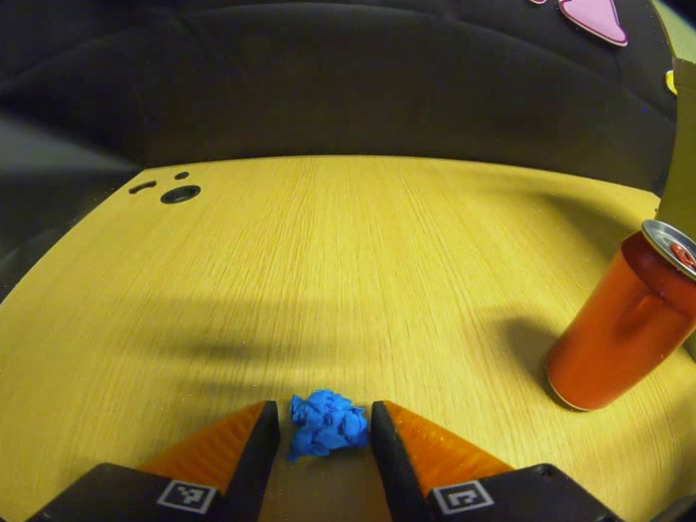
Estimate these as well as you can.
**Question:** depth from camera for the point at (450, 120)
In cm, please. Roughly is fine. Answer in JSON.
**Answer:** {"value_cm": 39}

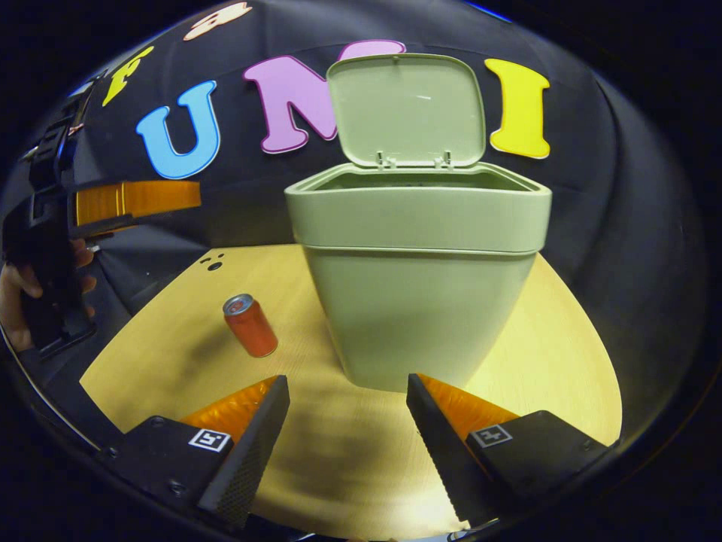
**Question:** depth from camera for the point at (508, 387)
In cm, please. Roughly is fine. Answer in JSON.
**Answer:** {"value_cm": 25}

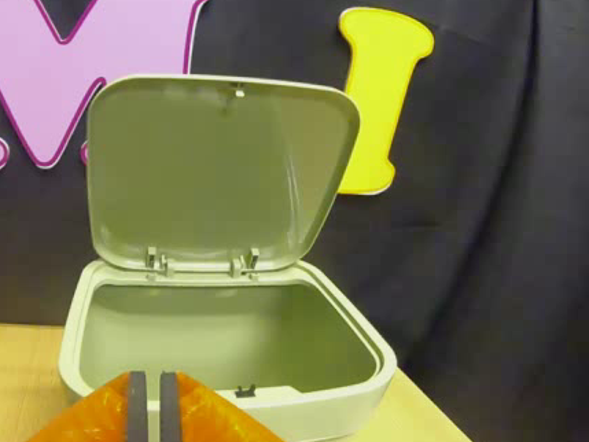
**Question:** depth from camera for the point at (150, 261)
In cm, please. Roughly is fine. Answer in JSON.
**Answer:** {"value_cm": 35}

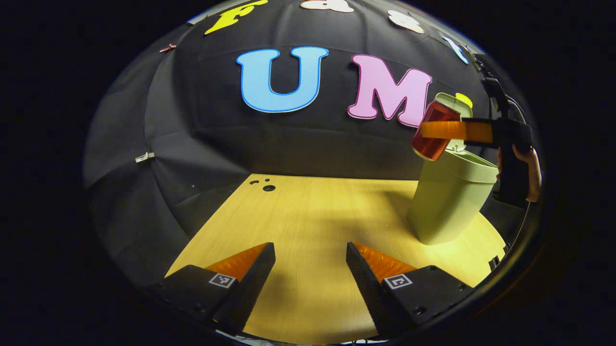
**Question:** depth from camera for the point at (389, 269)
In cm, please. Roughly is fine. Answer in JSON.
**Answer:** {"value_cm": 9}

